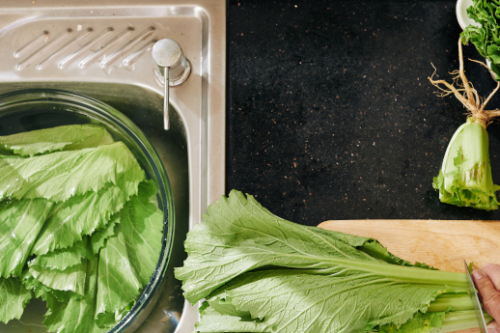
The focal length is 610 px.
Is it the kitchen knife near (x=480, y=316) or the glass bowl near (x=29, y=327) that's closer to the camera?
kitchen knife

Is it the leafy green vegetable near (x=303, y=300) or point (x=305, y=180) that's closer to the camera?
leafy green vegetable near (x=303, y=300)

Let me know the depth of point (x=83, y=209). Give it in cm. Number only.
75.3

How far back from the lens is point (x=329, y=216)? Give it in cm. Number only.
77.1

So how far away from us is point (x=95, y=166) in this picture? Give it in cm. Number only.
76.5

Calculate the distance from the leafy green vegetable near (x=303, y=300) to the glass bowl near (x=29, y=327). Give it in cm. Number only.
41.0

dist point (x=305, y=180) to the kitchen knife near (x=480, y=316)? Give it in cm. Number only.
26.5

